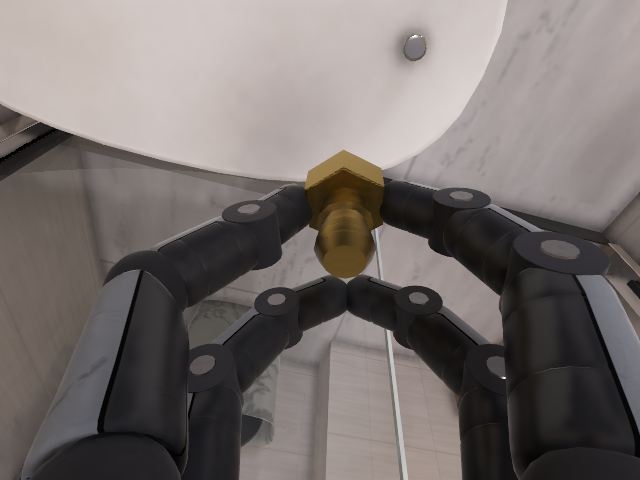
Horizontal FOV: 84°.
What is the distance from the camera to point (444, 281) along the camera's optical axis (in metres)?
1.173

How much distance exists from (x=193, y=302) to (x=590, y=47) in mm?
981

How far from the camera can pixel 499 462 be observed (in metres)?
0.074

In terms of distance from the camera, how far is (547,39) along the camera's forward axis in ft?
2.435

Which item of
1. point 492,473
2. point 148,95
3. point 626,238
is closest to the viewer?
point 492,473

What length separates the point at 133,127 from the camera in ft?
1.408

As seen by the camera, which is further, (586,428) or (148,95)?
(148,95)

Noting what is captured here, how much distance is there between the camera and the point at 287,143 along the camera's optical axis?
0.431 m

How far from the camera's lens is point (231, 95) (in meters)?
0.400

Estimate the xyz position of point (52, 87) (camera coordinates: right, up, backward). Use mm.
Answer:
(-304, 173, -406)

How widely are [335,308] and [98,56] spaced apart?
414 millimetres

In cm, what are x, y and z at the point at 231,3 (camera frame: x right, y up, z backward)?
(-8.6, 22.9, -34.7)

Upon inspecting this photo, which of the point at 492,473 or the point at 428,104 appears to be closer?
the point at 492,473

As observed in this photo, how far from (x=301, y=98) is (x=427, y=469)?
1.174 meters

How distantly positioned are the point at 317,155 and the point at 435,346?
36.0cm

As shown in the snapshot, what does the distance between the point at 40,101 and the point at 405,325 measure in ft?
1.638

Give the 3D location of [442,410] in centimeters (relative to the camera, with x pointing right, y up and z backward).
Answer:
(43.7, -60.8, -127.5)

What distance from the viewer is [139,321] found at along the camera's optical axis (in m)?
0.063

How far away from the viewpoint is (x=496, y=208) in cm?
9.6

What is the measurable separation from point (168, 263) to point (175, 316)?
0.018 metres

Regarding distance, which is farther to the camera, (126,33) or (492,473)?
(126,33)

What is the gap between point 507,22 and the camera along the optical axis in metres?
0.728

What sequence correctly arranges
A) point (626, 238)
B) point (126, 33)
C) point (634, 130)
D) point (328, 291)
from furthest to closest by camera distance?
1. point (626, 238)
2. point (634, 130)
3. point (126, 33)
4. point (328, 291)
